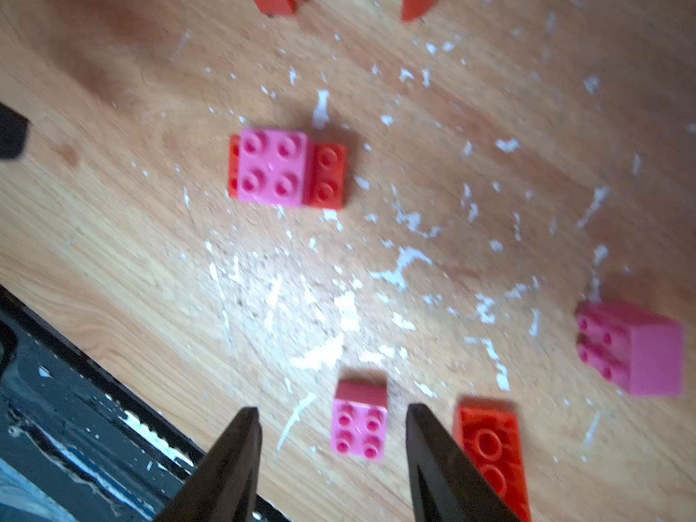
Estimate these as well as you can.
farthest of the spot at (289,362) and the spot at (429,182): the spot at (289,362)
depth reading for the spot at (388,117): 16.3 centimetres
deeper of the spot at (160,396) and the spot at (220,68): the spot at (160,396)
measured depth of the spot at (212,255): 18.8 centimetres
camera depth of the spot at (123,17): 16.9 centimetres
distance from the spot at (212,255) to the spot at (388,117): 13.5 centimetres
